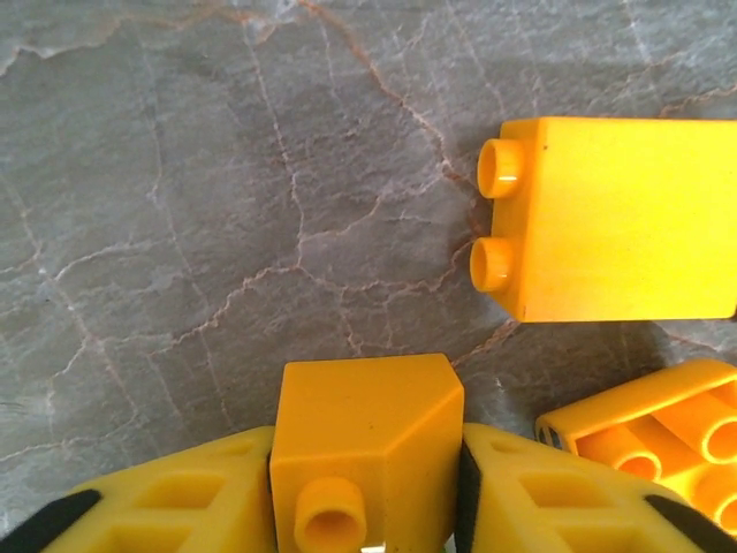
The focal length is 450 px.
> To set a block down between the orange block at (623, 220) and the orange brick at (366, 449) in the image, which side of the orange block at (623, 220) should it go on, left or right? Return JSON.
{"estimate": "left"}
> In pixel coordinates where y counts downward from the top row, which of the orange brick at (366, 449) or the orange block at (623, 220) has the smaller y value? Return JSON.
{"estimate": "the orange block"}
